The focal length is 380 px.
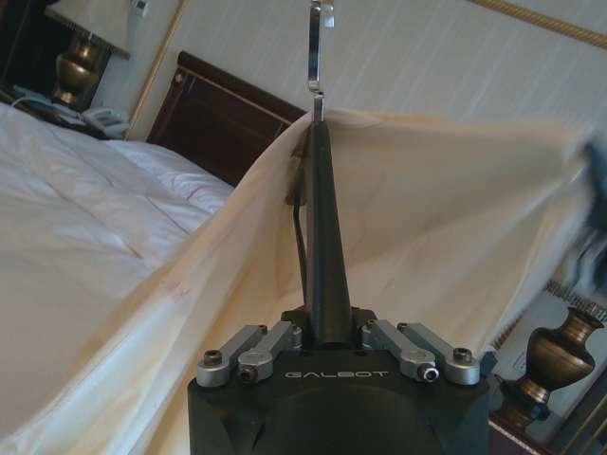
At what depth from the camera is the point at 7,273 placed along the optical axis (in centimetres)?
60.1

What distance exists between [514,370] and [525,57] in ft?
4.436

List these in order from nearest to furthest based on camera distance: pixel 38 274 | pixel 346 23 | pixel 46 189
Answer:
pixel 38 274 < pixel 46 189 < pixel 346 23

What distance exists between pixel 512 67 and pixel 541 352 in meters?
1.187

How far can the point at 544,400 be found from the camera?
1372 mm

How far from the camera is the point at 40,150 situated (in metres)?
1.114

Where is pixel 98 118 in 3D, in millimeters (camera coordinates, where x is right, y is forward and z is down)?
(-1137, 2034, -623)

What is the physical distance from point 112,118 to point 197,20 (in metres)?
0.747

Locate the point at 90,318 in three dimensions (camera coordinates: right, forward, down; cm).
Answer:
(-35.0, 60.4, 14.1)

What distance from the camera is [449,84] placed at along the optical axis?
170.1 cm

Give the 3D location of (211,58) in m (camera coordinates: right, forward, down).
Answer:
(-0.528, 2.102, -0.985)

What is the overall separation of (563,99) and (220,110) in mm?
1624

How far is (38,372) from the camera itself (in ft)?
1.556

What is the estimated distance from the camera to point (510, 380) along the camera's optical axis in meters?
1.477

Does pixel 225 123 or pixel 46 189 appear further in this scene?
pixel 225 123

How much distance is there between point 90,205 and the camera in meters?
0.973

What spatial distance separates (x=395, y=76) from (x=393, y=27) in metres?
0.239

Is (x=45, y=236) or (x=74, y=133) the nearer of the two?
(x=45, y=236)

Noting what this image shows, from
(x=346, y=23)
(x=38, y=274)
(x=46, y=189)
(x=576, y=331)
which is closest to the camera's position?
(x=38, y=274)

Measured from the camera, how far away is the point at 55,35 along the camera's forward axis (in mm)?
2923

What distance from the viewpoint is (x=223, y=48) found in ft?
6.819

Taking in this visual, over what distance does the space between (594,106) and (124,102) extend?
2.455m

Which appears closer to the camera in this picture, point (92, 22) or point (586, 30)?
point (586, 30)
